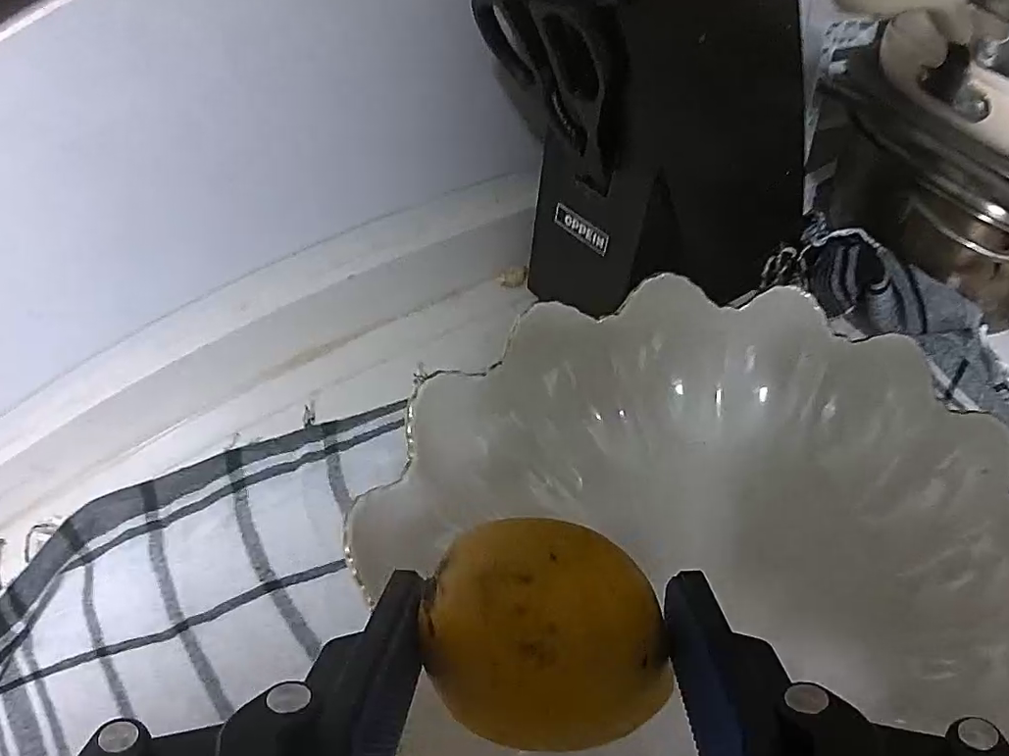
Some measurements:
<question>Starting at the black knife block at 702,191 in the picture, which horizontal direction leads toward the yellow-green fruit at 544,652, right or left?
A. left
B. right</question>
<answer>A.</answer>
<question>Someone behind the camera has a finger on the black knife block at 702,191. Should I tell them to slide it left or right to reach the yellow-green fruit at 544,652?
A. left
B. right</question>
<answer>A.</answer>
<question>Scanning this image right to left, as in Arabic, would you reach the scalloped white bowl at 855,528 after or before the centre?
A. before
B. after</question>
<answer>A.</answer>
